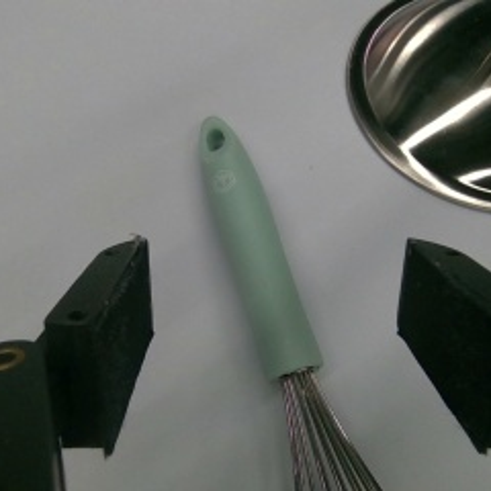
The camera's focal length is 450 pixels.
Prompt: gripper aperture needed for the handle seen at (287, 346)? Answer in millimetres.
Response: 21 millimetres

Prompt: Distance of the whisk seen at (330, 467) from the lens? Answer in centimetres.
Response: The depth is 15.2 centimetres.

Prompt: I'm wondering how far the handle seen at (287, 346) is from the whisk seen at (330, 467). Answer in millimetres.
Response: About 43 millimetres, straight-line.

